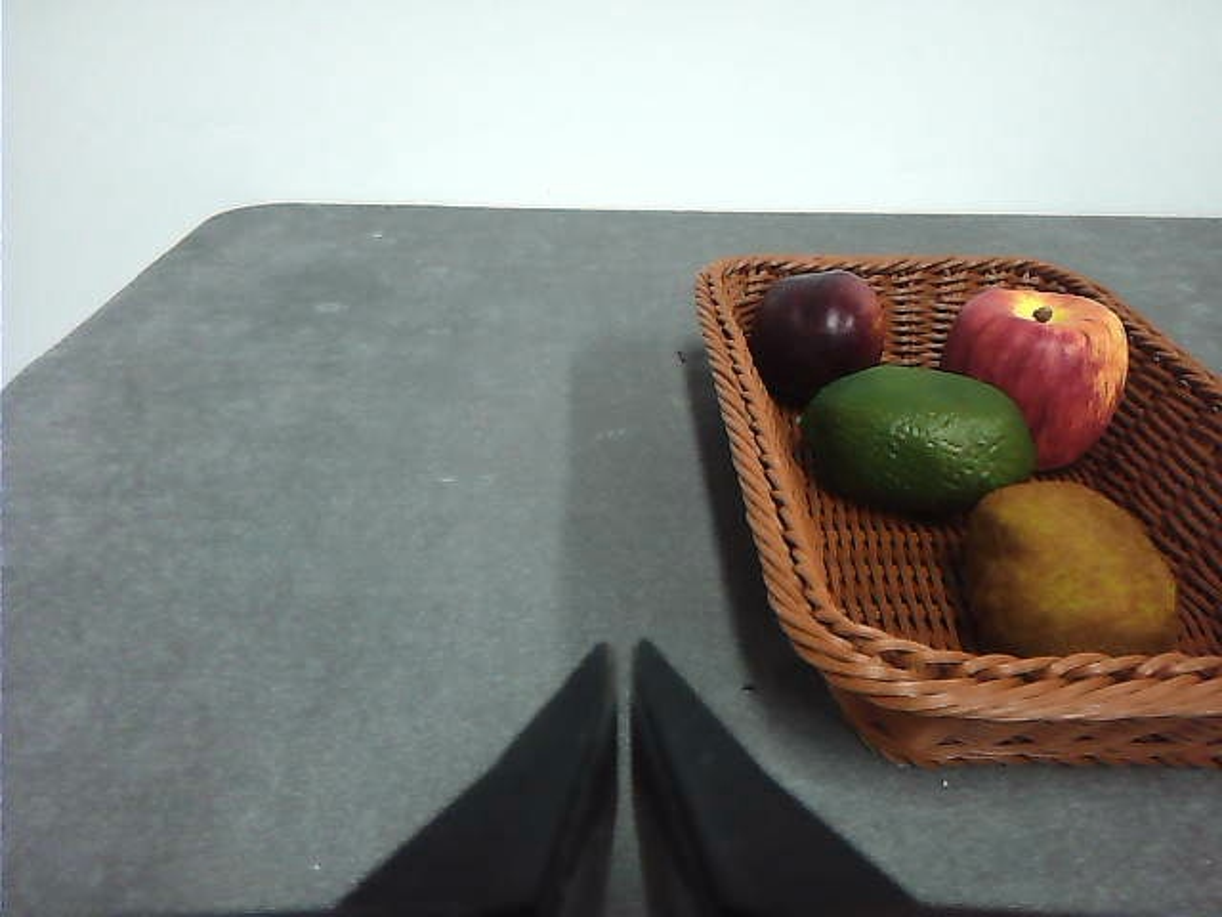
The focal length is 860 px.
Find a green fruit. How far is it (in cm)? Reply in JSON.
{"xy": [905, 438], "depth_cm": 31.8}
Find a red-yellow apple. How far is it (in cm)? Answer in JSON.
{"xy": [1051, 348], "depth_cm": 33.5}
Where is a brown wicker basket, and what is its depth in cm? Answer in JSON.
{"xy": [863, 581], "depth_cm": 30.9}
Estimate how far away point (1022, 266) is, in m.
0.44
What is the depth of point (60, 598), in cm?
30.0
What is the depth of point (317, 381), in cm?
44.0
